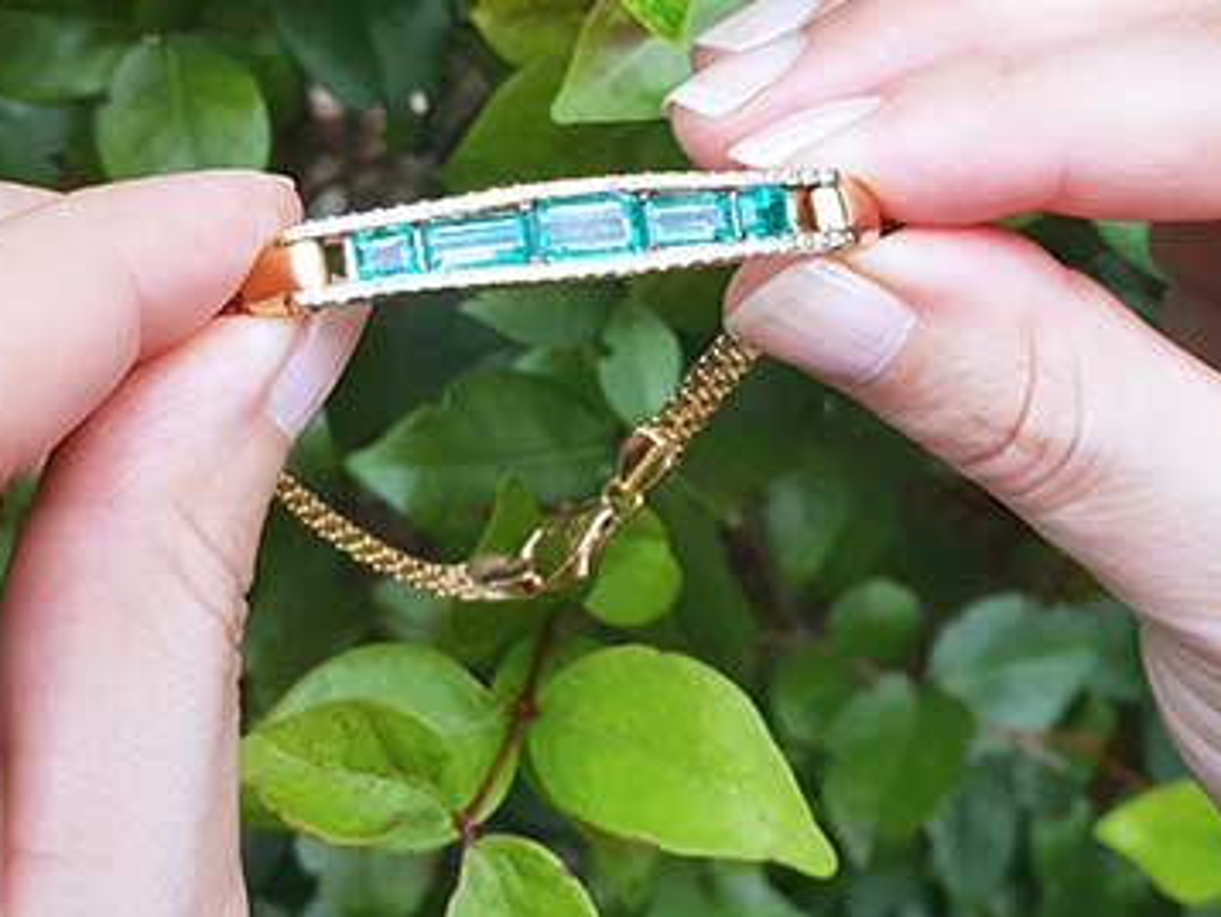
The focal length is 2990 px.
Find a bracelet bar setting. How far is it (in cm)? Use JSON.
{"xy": [559, 234], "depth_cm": 18.9}
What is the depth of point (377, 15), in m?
0.242
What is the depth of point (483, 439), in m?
0.235
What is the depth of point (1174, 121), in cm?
20.6
